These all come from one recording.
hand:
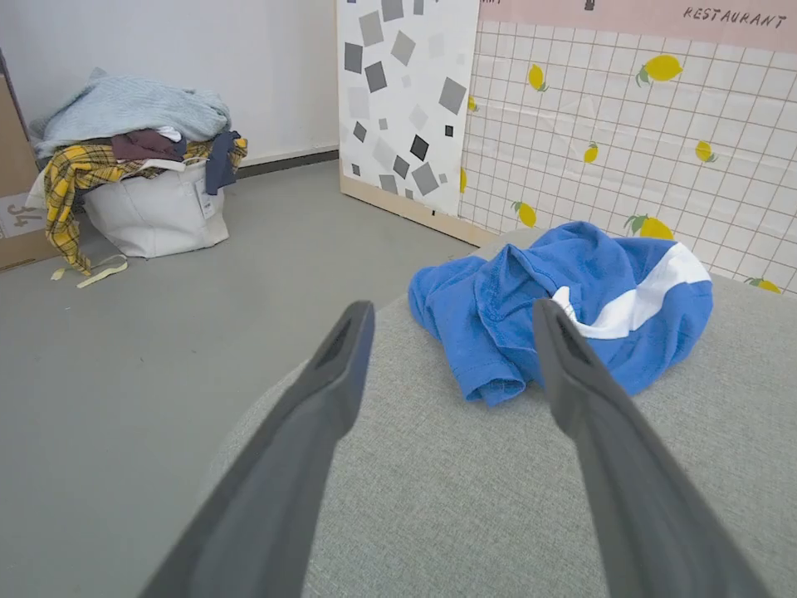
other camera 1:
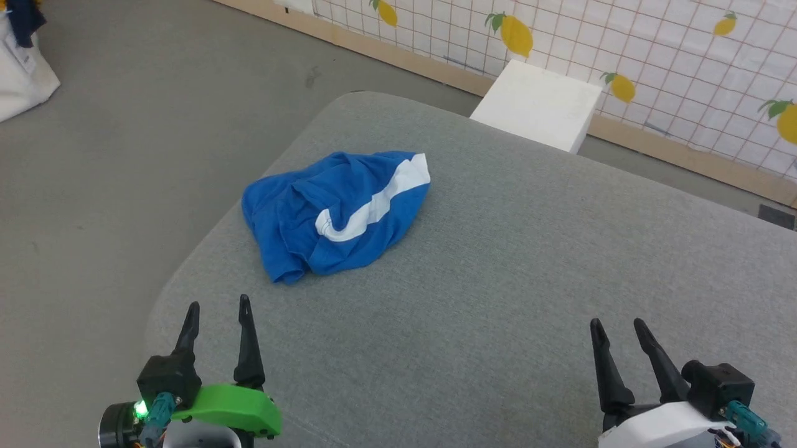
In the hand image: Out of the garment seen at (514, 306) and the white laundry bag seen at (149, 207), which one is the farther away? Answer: the white laundry bag
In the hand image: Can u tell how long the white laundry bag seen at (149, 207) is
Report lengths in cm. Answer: 34.1 centimetres
